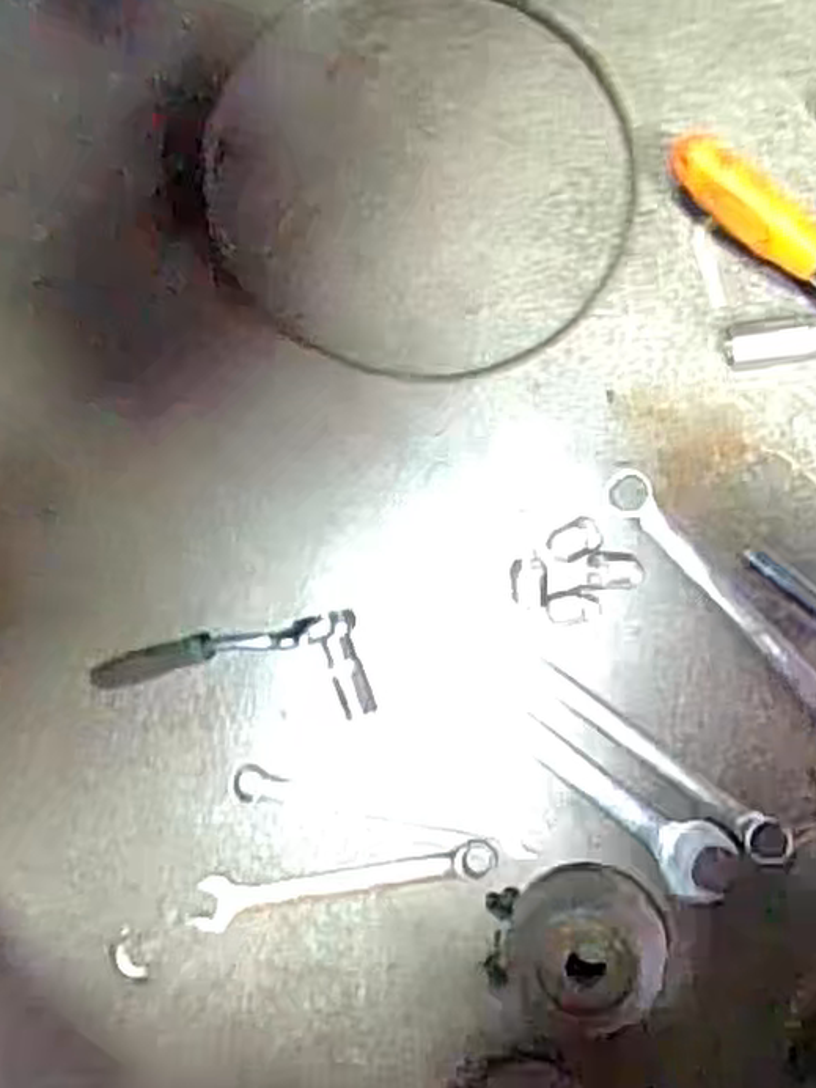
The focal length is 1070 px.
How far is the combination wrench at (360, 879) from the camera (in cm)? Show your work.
Edges: (187, 917), (488, 873)
Real span parallel to the image plane ≈ 17.7 cm
Span in pixels = √((488 - 187)² + (917 - 873)²) = 304 px
Distance from the camera = focal length · real span / span in pixels = 1070 · 17.7 / 304 = 62.3 cm
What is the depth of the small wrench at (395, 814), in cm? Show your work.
Edges: (233, 774), (546, 838)
Real span parallel to the image plane ≈ 18.6 cm
Span in pixels = √((546 - 233)² + (838 - 774)²) = 319 px
Distance from the camera = focal length · real span / span in pixels = 1070 · 18.6 / 319 = 62.4 cm
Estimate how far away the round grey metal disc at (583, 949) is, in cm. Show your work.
Edges: (583, 862), (583, 1035)
Real span parallel to the image plane ≈ 9.7 cm
Span in pixels = 1035 - 862 = 173 px
Distance from the camera = focal length · real span / span in pixels = 1070 · 9.7 / 173 = 60.0 cm
